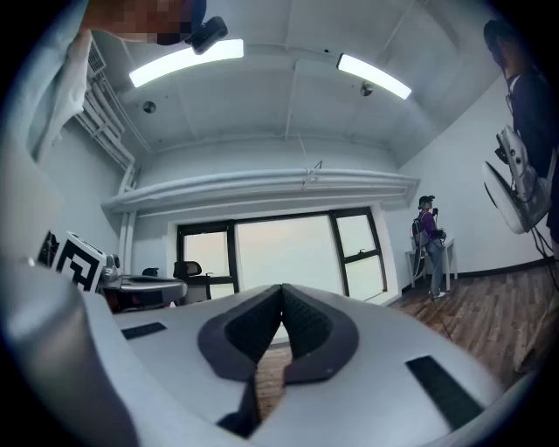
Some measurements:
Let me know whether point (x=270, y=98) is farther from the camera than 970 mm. Yep
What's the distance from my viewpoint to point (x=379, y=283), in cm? 204.3 cm
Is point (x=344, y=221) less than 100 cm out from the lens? Nope
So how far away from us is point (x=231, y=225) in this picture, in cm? 199.0 cm
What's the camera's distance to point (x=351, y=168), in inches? 85.5 in
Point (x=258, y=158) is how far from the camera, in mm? 1991 mm
